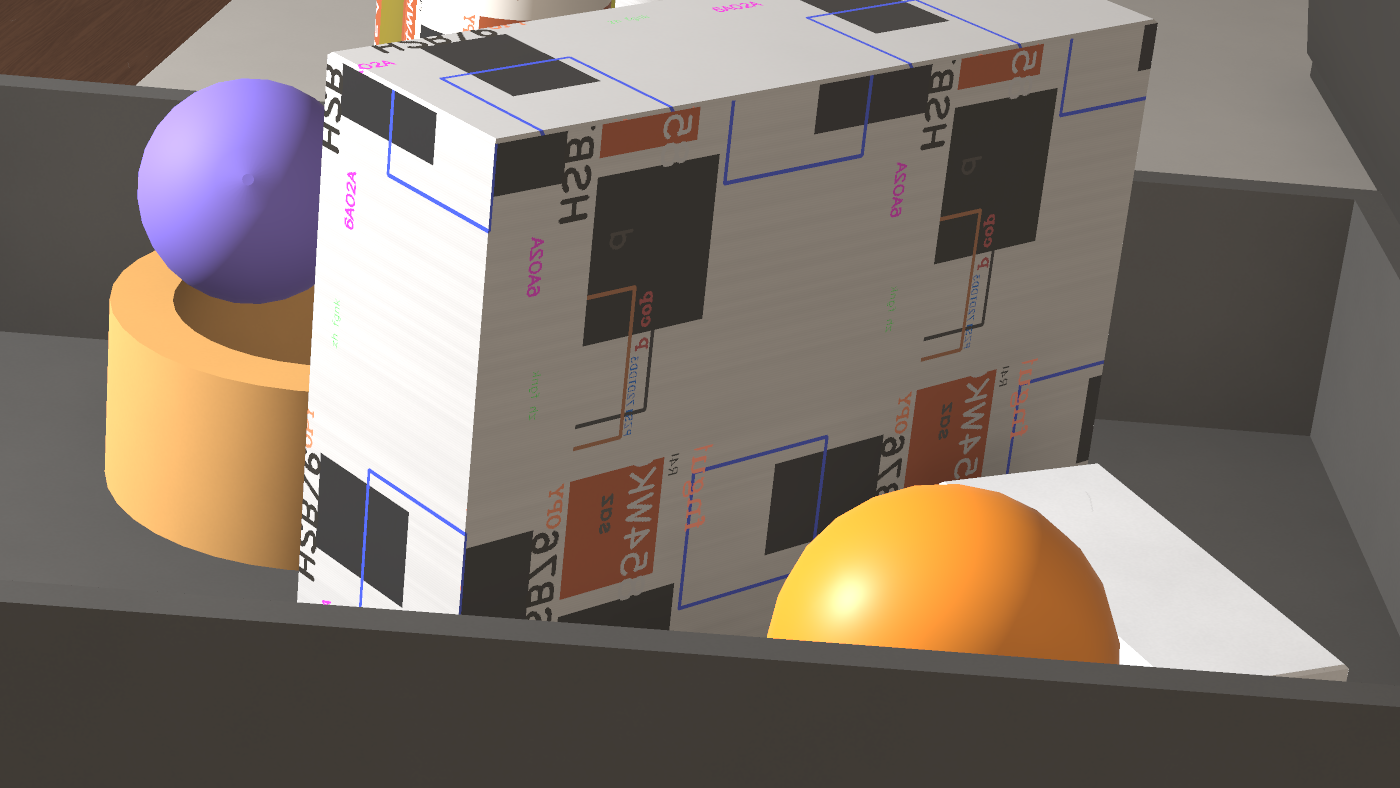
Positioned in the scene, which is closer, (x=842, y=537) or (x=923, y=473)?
(x=842, y=537)

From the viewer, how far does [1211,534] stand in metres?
0.894

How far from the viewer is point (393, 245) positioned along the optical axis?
2.402 ft

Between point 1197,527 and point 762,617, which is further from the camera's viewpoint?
point 1197,527

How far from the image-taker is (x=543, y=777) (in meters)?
0.664

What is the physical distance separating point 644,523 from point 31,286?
24.5cm

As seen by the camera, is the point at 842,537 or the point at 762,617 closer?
the point at 842,537

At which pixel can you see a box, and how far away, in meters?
(700, 291), 0.752 meters

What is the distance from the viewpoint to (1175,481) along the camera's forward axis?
3.026ft

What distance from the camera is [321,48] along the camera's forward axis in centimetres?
119.5

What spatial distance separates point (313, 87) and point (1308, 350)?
379mm

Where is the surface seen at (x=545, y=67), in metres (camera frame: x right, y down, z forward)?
(-0.034, -0.072, 0.741)

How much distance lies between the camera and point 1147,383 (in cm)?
95.2

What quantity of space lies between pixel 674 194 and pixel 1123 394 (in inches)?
10.03

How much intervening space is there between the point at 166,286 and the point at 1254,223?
0.981ft

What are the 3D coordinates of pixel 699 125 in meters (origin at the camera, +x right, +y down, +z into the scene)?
(0.000, -0.058, 0.732)

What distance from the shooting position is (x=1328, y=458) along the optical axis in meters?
0.936

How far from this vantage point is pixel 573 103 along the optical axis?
721mm
